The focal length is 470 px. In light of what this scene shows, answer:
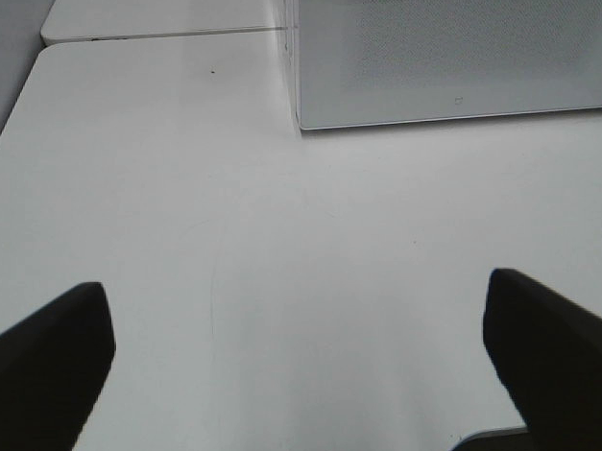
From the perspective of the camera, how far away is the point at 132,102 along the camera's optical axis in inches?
23.36

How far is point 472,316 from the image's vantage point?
15.47 inches

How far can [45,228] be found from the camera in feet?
1.519

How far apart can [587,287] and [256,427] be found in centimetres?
29.4

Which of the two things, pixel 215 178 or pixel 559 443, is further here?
pixel 215 178

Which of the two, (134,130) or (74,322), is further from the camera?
(134,130)

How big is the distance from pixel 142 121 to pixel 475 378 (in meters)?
0.450

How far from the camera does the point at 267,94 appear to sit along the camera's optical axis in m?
0.596

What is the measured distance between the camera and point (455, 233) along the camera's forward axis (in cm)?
44.6

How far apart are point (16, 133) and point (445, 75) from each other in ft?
1.619

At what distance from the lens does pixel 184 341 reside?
0.384m

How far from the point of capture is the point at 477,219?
457 mm

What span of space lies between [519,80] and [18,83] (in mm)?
618

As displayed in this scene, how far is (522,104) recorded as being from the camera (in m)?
0.532

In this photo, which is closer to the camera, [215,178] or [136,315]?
[136,315]

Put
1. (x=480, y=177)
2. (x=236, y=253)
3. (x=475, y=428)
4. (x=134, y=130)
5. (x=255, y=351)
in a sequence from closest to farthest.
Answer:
(x=475, y=428), (x=255, y=351), (x=236, y=253), (x=480, y=177), (x=134, y=130)

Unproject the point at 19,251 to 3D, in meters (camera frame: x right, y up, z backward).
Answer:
(-0.261, -0.024, -0.446)

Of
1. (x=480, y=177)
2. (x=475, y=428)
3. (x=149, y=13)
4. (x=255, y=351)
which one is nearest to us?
(x=475, y=428)

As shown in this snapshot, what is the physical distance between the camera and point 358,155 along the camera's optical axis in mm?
517

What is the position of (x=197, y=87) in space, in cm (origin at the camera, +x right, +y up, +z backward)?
(-13.5, 17.9, -60.9)

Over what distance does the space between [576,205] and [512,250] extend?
9.3 centimetres

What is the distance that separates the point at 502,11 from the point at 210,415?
0.434 meters

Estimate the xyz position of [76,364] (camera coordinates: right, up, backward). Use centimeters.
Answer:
(-4.9, -3.0, -10.5)
